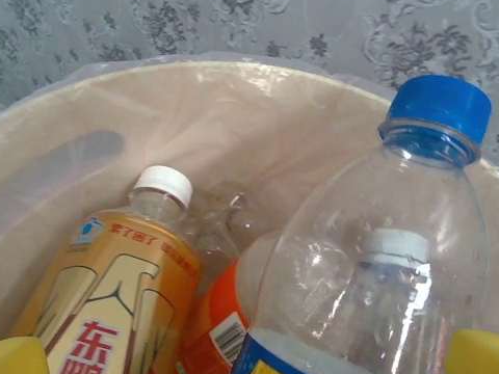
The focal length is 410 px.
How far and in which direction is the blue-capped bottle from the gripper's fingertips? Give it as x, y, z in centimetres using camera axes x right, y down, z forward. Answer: (3.6, -1.5, 1.9)
